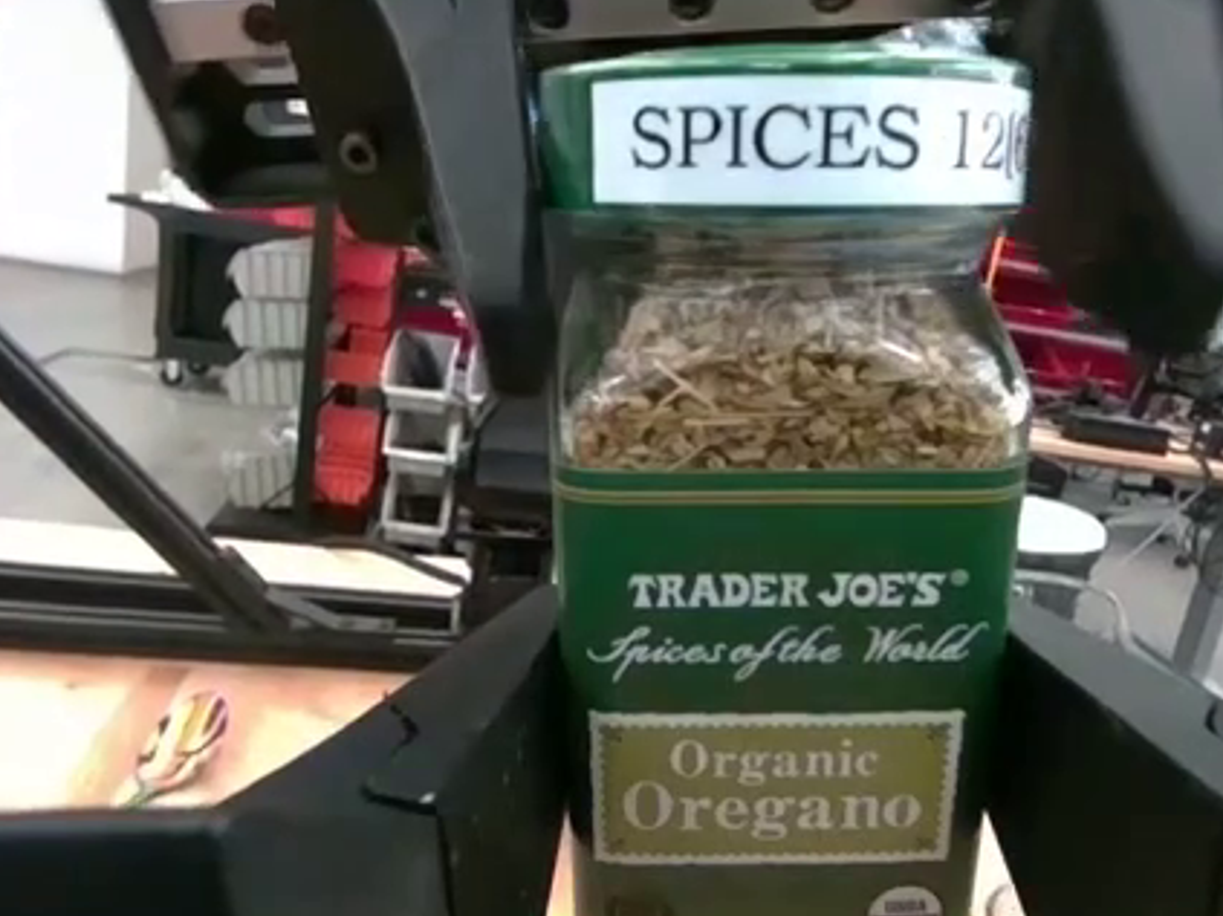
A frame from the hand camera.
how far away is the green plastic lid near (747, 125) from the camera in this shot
I'd say 7.1 cm.

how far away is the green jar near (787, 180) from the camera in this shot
I'd say 7.2 cm.

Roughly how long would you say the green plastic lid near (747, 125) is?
Somewhere around 4.1 cm.

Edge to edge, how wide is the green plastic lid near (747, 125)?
That'd be about 1.2 cm.

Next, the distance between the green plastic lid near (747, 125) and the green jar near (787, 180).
My estimate is 0.5 cm.

